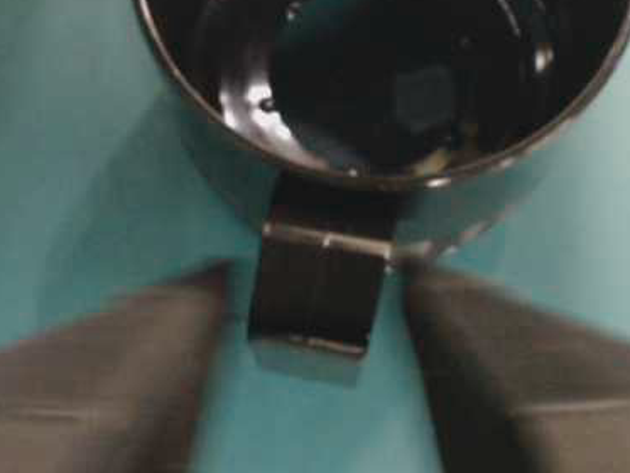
[request] Locate the glossy black cup holder and estimate the distance from the camera (centimeters).
[reply] (385, 4), 18.6cm
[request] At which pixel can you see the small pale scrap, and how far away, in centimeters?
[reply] No small pale scrap in this image.
